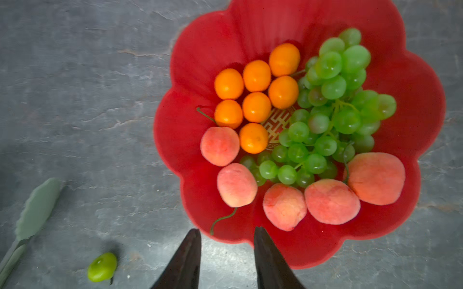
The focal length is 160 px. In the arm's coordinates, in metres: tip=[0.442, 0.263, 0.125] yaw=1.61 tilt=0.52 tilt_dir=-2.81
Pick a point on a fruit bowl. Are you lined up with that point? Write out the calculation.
Fruit bowl: at (406, 75)
Going straight down, the gripper lands at: (235, 200)
Gap right in the image ≈ 0.148 m
Gap up in the image ≈ 0.106 m
Image right, in the arm's axes = (cos(yaw), sin(yaw)) = (cos(1.61), sin(1.61)) = (-0.039, 0.999)
Image up, in the arm's axes = (-sin(yaw), cos(yaw)) = (-0.999, -0.039)
Move = gap right × image right + gap up × image up = 0.148 × (-0.039, 0.999) + 0.106 × (-0.999, -0.039) = (-0.112, 0.144) m
Target = tip + move = (0.442, 0.263) + (-0.112, 0.144) = (0.330, 0.407) m
Length of the move = √((-0.112)² + 0.144²) = 0.182 m
Lined up (within 0.02 m)? 0.182 ≥ 0.02, so no
